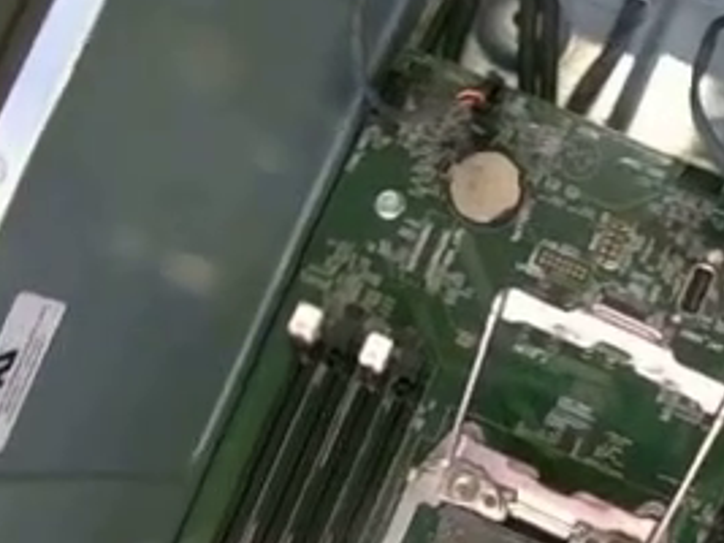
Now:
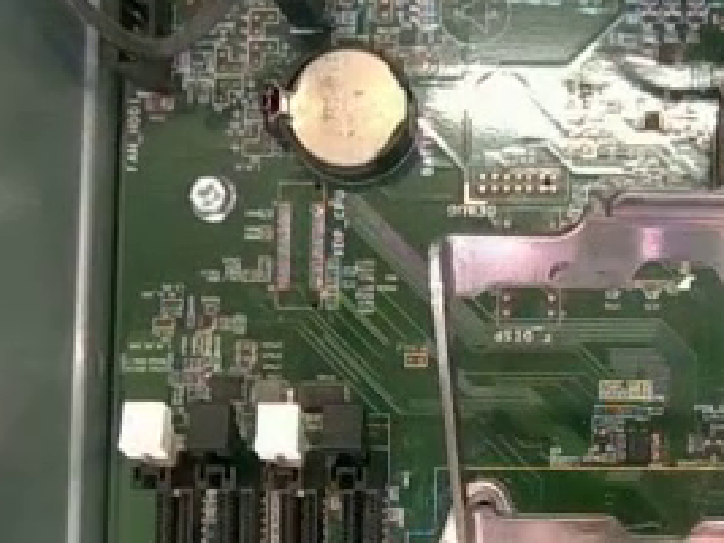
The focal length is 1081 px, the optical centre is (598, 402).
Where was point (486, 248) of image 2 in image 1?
[523, 300]
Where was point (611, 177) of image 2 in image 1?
[614, 285]
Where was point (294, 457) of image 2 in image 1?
[377, 368]
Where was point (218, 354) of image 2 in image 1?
[357, 292]
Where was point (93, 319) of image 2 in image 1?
[298, 245]
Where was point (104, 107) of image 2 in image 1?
[351, 130]
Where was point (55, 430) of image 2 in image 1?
[255, 299]
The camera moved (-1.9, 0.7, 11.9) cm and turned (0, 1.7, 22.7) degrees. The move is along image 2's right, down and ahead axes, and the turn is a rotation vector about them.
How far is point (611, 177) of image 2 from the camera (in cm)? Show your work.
In image 1: (614, 285)
Lens distortion: small
Corrected for the turn = (614, 285) rotated by (0, -1.7, -22.7) degrees = (536, 294)
Parallax in y = 294 − 177 = 117 px
Pixels from centre = 294 − 402 = -108 px
Depth = (focal length × move down − pixels from centre × move ahead) / parallax = (1081 × 0.7 − (-108) × 11.9) / 117 = (756.7 − (-1285.2)) / 117 = 2041.9 / 117 = 17.5 cm
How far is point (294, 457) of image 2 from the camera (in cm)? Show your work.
In image 1: (377, 368)
Lens distortion: small
Corrected for the turn = (377, 368) rotated by (0, -1.7, -22.7) degrees = (348, 463)
Parallax in x = 348 − 294 = 54 px
Pixels from centre = 348 − 598 = -250 px
Depth = (focal length × move right − pixels from centre × move ahead) / parallax = (1081 × (-1.9) − (-250) × 11.9) / 54 = (-2053.9 − (-2975)) / 54 = 921.1 / 54 = 17.1 cm
